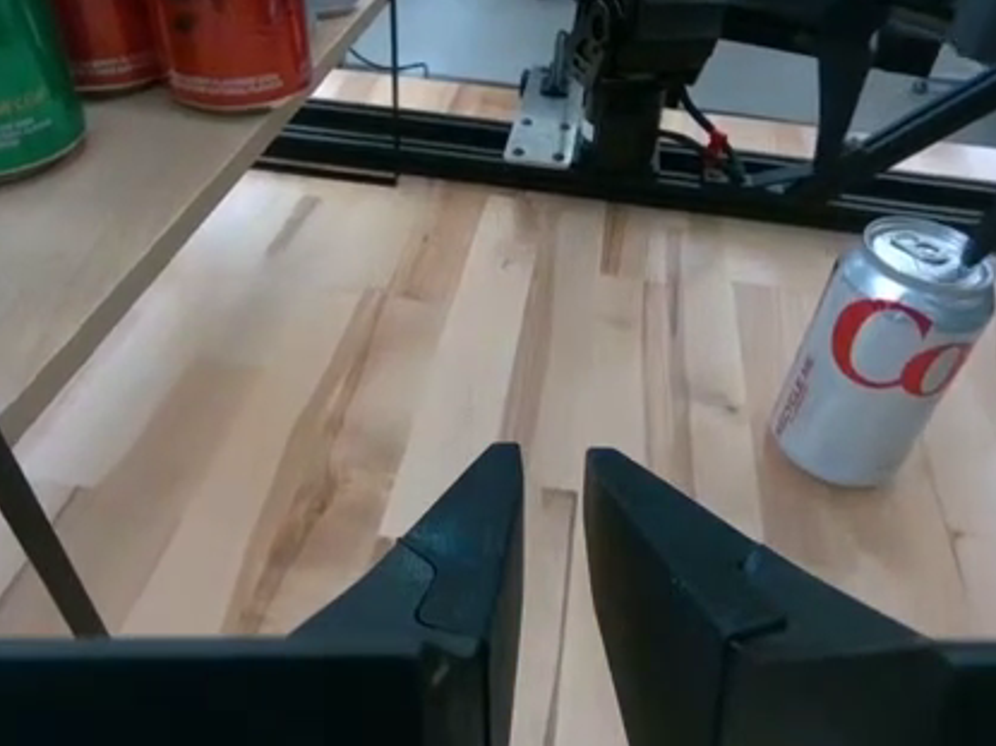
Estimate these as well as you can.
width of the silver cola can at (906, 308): 6 cm
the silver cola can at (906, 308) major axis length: 13 cm
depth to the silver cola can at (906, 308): 32 cm
